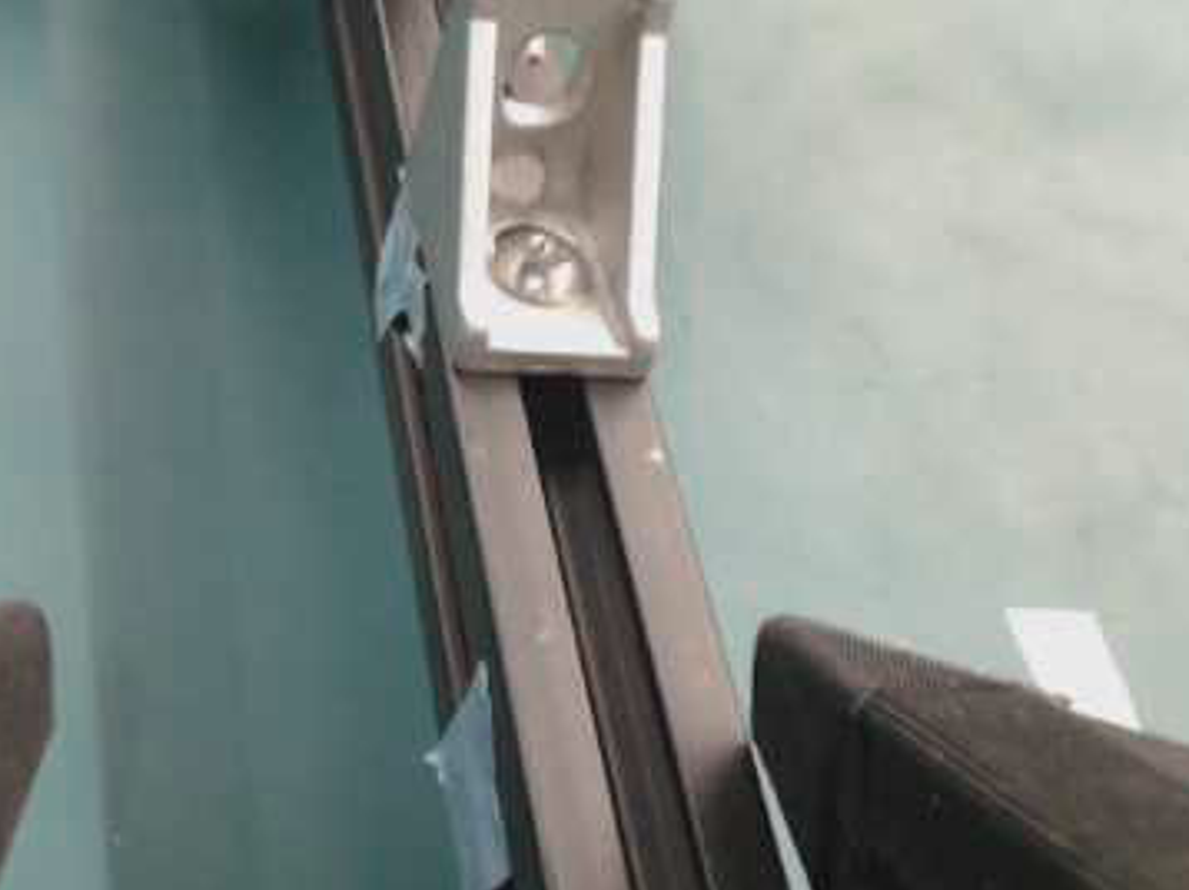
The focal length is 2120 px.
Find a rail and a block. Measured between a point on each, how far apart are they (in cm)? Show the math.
Rail: at (602, 785), depth ≈ 16.1 cm
Block: at (559, 164), depth ≈ 20.0 cm
Difference in the image plane ≈ 5.5 cm
Depth difference = 20.0 − 16.1 = 3.9 cm
Total distance = √(difference in the image plane² + depth difference²) = √(5.5² + 3.9²) = 6.7 cm
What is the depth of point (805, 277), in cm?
26.4
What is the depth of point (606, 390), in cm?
19.0
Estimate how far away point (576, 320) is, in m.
0.191
